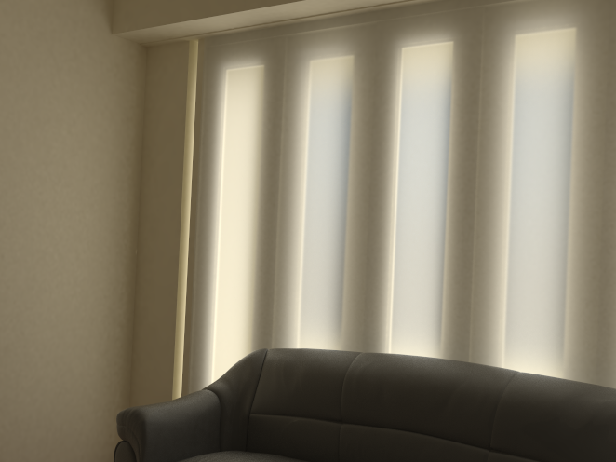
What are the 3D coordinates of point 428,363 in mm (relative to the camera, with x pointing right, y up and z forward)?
(520, -575, 3615)

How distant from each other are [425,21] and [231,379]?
1.98 meters

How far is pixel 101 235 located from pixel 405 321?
189 centimetres

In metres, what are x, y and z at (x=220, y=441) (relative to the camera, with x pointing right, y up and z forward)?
(-0.42, -1.01, 3.91)

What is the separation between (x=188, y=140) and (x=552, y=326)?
2.36 metres

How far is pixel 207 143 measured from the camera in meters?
4.72

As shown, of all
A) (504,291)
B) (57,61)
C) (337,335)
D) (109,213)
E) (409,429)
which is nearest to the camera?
(409,429)

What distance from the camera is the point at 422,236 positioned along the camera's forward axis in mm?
3967

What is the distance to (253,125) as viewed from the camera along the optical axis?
14.9 ft

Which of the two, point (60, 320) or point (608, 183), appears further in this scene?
point (60, 320)

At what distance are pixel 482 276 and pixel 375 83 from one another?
110cm

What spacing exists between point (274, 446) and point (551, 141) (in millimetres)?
1849

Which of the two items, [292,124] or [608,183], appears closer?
[608,183]

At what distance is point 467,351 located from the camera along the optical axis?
382 centimetres

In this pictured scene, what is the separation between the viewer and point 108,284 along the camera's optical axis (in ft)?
15.8

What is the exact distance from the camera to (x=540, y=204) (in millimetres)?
3674

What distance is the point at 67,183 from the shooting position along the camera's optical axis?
455 centimetres

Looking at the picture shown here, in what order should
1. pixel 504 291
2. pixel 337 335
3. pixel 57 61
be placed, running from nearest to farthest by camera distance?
pixel 504 291 → pixel 337 335 → pixel 57 61

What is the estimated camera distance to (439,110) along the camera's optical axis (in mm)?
3955

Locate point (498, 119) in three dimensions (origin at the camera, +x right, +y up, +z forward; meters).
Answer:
(0.86, 0.50, 3.80)

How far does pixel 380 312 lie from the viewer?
4068 millimetres

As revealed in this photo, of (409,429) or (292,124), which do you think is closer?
(409,429)

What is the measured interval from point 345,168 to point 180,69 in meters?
1.33
